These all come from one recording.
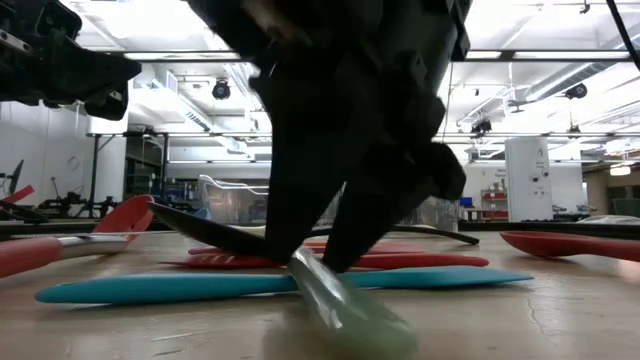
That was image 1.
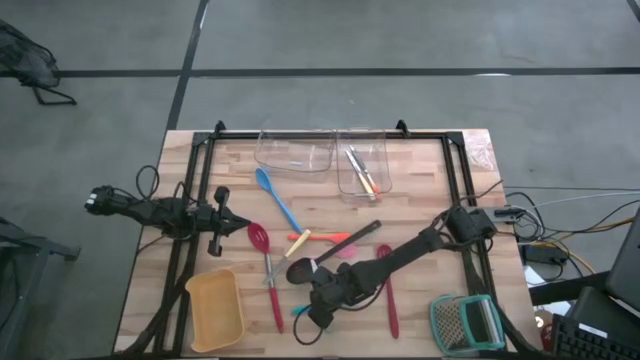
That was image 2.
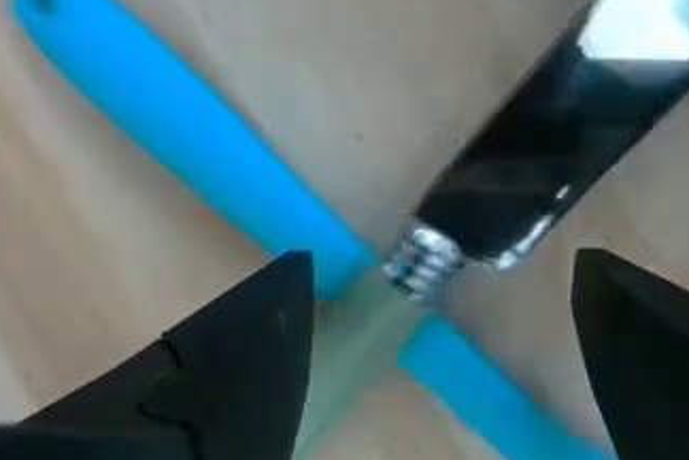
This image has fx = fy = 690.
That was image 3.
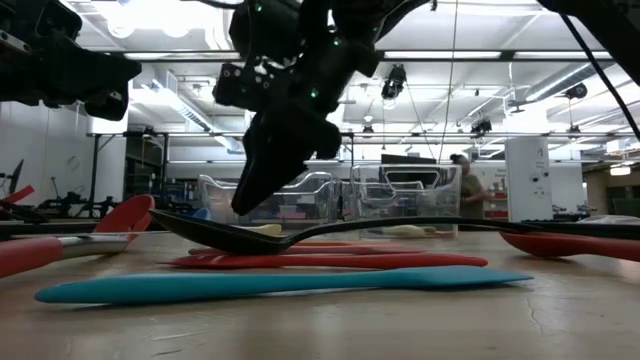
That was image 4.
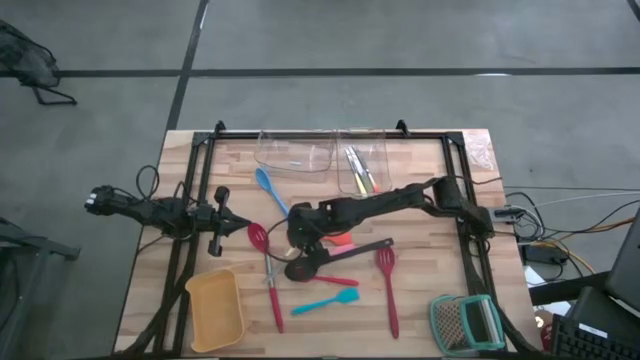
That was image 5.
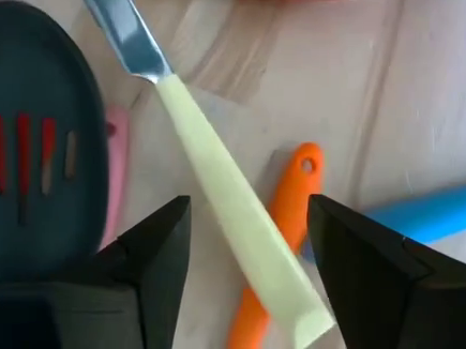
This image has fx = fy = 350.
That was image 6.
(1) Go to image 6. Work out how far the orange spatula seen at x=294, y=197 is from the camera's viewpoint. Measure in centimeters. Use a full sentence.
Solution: The distance from the camera to the orange spatula seen at x=294, y=197 is 14.6 cm.
